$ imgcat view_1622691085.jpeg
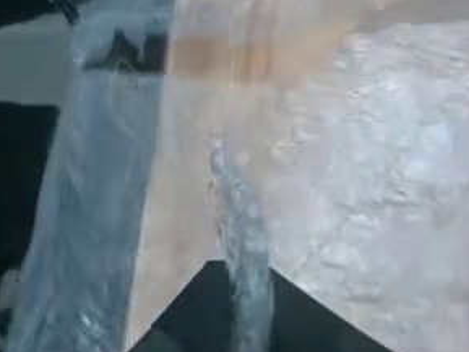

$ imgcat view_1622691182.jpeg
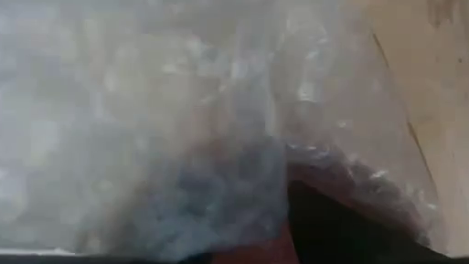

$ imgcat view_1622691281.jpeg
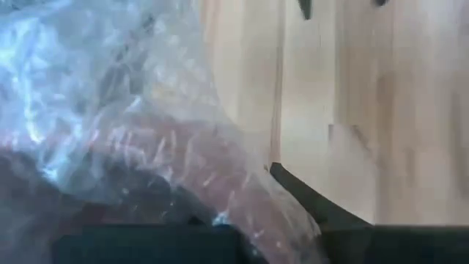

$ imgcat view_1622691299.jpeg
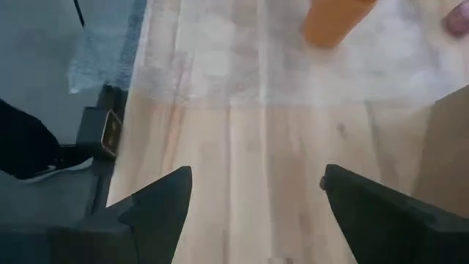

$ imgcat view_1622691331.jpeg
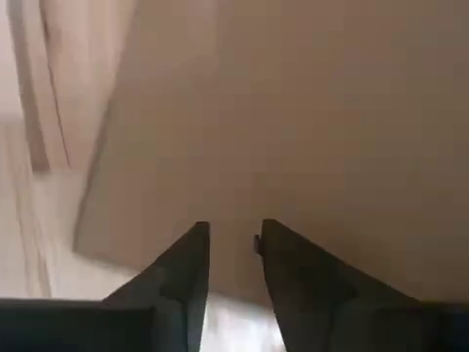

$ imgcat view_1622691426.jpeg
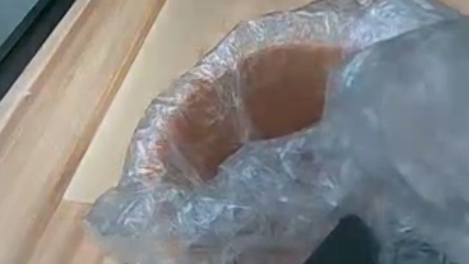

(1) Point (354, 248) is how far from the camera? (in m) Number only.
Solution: 0.08
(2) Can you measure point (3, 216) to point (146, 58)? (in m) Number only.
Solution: 0.10
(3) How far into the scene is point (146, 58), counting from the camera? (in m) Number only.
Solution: 0.27
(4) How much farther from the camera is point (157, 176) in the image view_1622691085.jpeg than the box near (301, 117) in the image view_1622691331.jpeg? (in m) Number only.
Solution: 0.19
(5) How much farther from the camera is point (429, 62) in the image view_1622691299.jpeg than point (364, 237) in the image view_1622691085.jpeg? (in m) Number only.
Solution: 0.19
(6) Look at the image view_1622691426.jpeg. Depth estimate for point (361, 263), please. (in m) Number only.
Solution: 0.08
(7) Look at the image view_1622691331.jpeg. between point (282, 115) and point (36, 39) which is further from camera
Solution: point (36, 39)
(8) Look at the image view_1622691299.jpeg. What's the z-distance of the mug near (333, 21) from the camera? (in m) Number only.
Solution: 0.37
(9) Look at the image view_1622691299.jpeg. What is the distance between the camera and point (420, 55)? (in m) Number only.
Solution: 0.44
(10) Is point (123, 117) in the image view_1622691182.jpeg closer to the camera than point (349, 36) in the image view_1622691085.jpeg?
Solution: yes
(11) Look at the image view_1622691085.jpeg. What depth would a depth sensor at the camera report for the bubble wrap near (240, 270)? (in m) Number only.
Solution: 0.10
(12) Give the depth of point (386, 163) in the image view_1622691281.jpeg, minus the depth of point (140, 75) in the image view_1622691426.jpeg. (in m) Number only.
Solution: -0.04
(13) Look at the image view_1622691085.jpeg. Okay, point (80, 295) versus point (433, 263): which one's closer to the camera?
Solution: point (433, 263)
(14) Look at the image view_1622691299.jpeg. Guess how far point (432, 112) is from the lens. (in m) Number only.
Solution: 0.39
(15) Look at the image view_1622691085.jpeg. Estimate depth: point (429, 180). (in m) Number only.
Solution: 0.25
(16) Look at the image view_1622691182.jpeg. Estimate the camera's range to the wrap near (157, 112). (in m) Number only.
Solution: 0.16
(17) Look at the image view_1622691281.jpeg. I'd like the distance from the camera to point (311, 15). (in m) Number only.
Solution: 0.24
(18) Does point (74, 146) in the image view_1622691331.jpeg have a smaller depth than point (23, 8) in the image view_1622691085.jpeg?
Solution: yes
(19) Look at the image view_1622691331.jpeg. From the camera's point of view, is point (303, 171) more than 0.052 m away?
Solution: yes
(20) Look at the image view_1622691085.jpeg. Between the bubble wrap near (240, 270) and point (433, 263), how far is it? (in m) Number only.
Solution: 0.16
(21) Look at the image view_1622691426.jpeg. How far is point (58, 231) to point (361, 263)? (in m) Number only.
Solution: 0.16
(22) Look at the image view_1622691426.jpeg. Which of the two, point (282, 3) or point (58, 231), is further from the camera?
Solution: point (282, 3)
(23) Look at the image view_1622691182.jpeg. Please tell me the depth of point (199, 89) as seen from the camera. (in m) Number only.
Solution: 0.16
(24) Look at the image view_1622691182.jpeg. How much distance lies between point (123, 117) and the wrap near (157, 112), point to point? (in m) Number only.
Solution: 0.02
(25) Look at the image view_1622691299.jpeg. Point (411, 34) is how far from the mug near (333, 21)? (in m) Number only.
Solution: 0.21
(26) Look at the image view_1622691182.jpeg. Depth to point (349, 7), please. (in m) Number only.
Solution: 0.16
